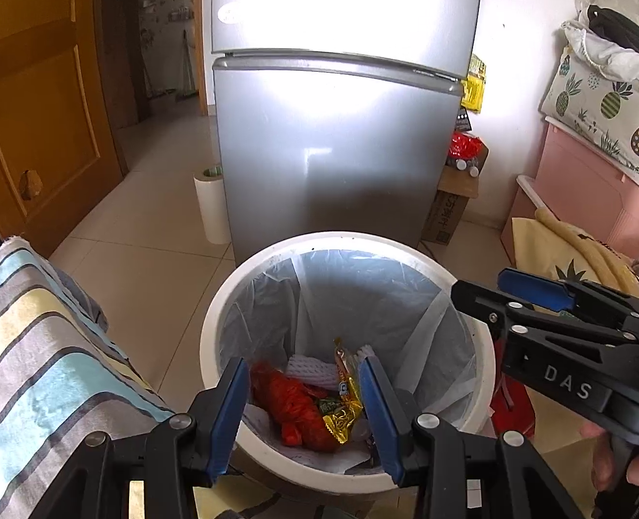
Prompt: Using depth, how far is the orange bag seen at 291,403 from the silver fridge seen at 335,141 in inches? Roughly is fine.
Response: approximately 18 inches

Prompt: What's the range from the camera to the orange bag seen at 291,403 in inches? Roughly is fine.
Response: approximately 11 inches

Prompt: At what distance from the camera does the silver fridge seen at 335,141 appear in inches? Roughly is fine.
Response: approximately 21 inches

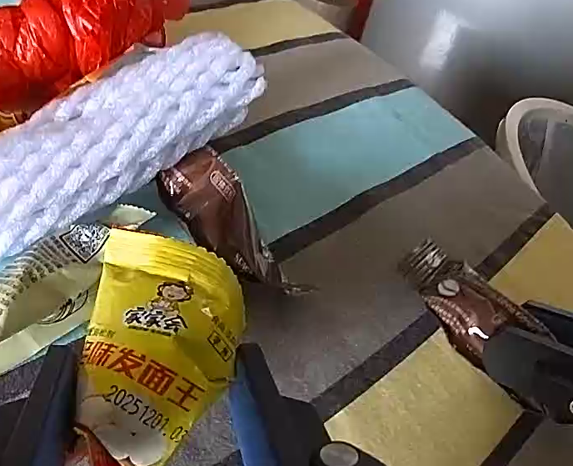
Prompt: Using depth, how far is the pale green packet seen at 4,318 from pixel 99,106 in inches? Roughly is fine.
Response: approximately 3 inches

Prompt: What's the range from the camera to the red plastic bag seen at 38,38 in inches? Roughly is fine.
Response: approximately 6 inches

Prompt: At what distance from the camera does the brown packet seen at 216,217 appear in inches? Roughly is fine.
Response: approximately 6 inches

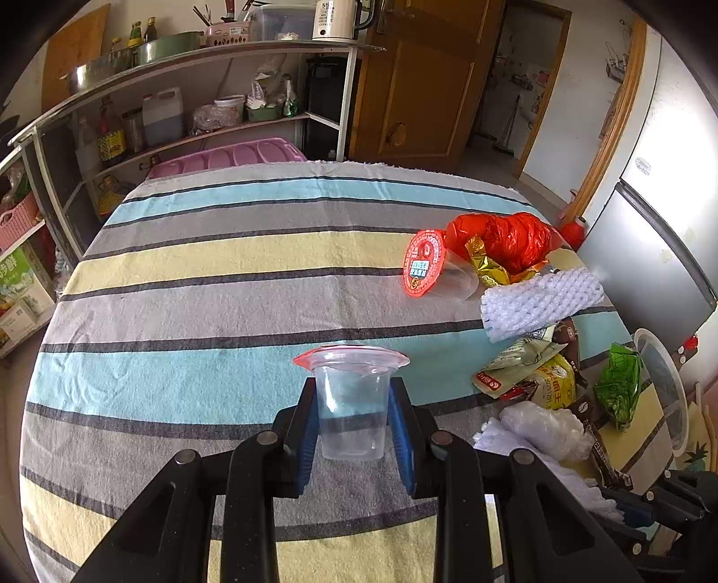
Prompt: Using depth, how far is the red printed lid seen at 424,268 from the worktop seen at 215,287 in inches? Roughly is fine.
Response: approximately 5 inches

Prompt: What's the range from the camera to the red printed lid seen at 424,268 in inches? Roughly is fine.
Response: approximately 7 inches

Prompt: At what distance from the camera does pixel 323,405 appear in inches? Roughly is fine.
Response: approximately 4 inches

